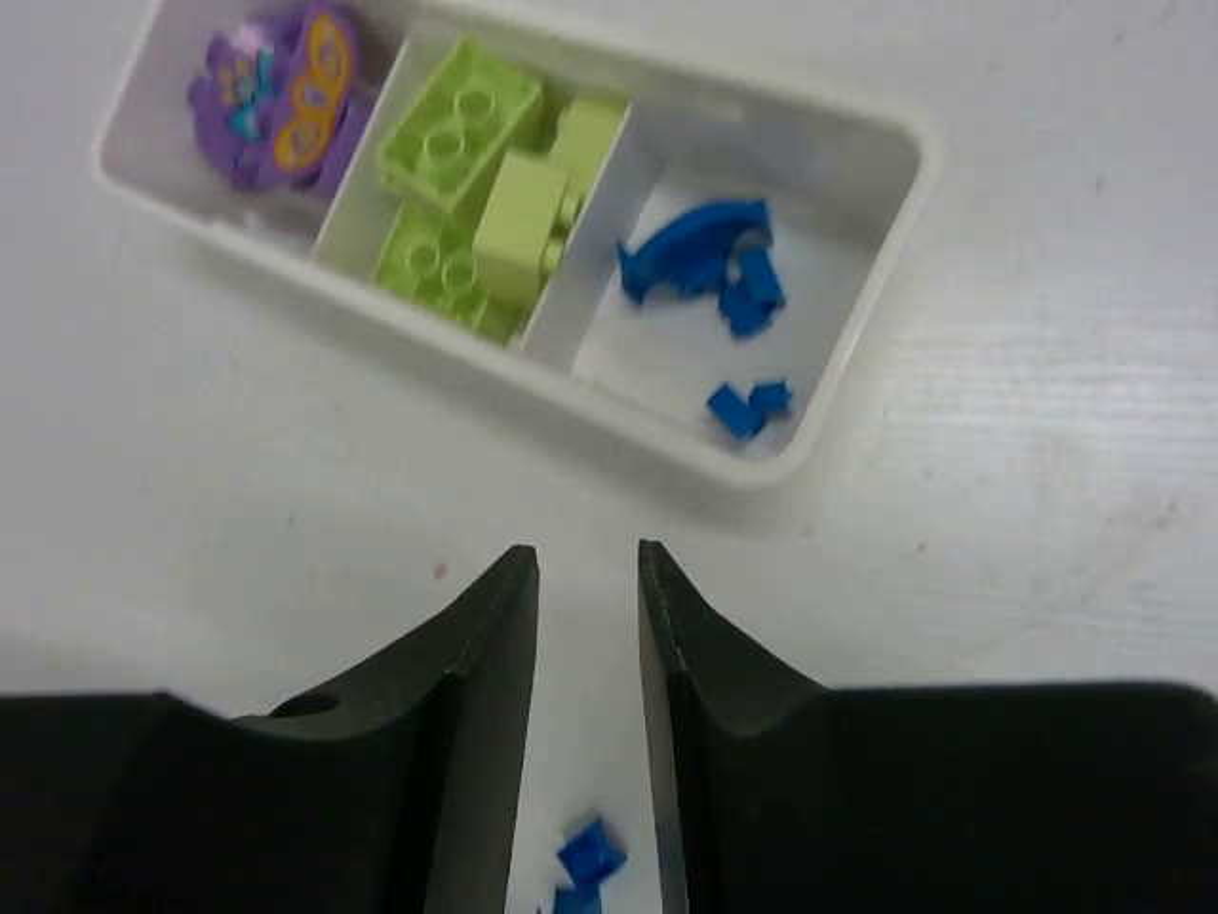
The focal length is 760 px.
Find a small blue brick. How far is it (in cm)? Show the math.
Location: (729, 408)
Edge pixels: (715, 392), (755, 433)
Size in the image = sqrt((755 - 715)^2 + (433 - 392)^2) = 57 px
True size ≈ 1.7 cm
Depth = focal length * true size / size in the image = 760 * 1.7 / 57 = 22.7 cm
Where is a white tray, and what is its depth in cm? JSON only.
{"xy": [844, 162], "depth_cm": 19.9}
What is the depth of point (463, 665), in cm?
8.6
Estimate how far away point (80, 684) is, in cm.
32.1
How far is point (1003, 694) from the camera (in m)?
0.034
